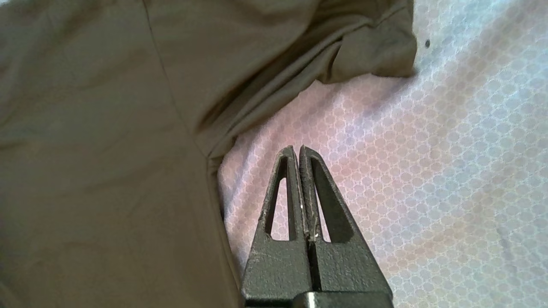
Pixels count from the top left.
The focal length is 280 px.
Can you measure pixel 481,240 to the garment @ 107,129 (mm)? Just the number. 328
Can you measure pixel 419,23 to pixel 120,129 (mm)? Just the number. 268
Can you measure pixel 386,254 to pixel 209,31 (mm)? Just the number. 228
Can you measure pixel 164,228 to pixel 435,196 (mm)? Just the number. 228
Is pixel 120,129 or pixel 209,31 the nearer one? pixel 209,31
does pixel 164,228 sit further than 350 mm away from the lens no
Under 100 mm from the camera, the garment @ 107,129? no
